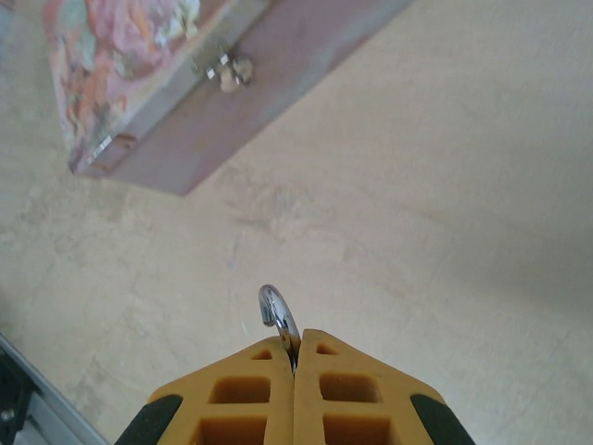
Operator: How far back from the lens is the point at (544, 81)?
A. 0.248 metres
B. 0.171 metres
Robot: B
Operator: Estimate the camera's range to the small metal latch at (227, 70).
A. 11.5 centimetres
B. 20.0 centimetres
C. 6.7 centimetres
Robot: B
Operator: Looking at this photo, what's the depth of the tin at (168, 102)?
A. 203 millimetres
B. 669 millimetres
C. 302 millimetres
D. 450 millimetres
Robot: A
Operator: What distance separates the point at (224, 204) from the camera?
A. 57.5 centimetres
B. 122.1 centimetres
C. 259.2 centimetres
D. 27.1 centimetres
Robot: D
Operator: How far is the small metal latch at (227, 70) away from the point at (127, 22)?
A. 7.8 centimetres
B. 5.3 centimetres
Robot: A
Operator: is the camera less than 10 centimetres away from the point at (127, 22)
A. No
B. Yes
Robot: A
